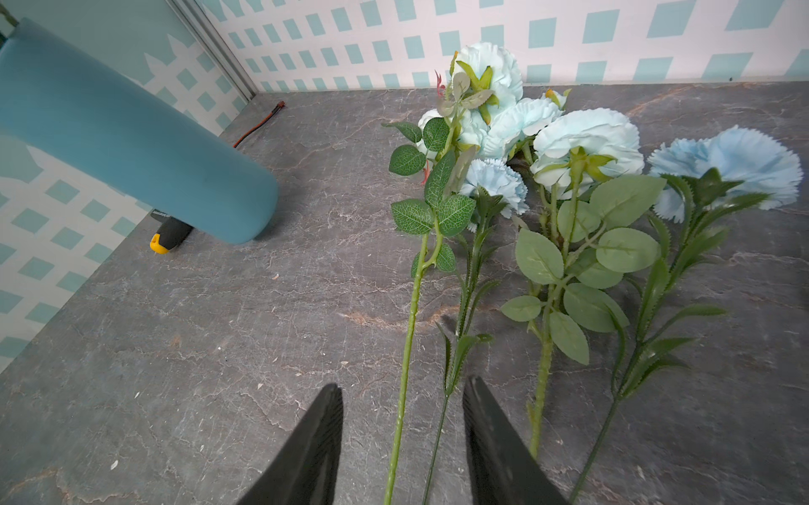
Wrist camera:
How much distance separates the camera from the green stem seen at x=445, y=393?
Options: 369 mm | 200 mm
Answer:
200 mm
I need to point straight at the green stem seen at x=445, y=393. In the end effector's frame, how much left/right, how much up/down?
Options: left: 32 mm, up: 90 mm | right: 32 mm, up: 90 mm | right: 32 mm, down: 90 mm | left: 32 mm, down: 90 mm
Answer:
right: 32 mm, down: 90 mm
